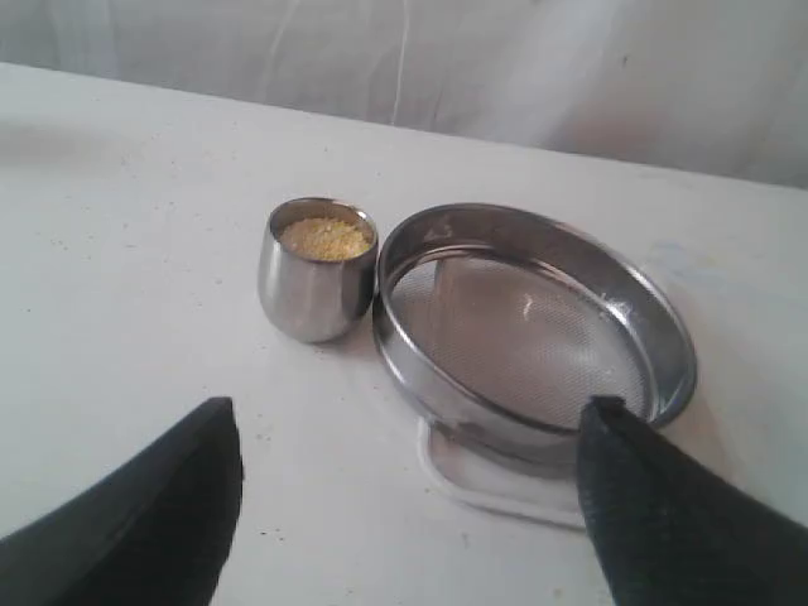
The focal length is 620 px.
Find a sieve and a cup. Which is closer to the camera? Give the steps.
Sieve: pixel (486, 408), depth ≈ 32.6 cm
Cup: pixel (316, 292), depth ≈ 37.2 cm
Depths: 32.6 < 37.2
Closer: sieve
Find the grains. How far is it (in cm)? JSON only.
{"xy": [325, 237], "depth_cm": 40.4}
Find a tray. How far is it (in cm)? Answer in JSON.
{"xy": [486, 486], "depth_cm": 34.8}
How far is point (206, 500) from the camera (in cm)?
10.0
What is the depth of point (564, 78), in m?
0.71
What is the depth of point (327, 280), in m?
0.37
